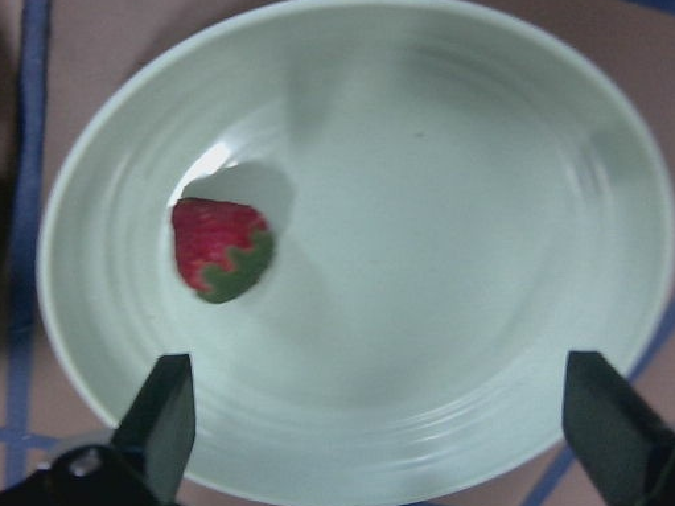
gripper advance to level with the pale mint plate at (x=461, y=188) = 4.5 cm
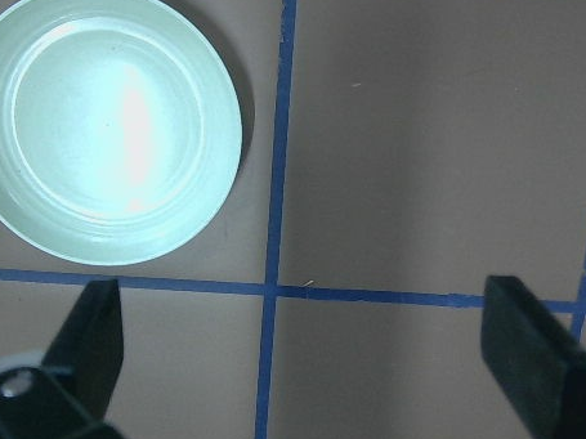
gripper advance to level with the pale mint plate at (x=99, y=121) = 27.0 cm
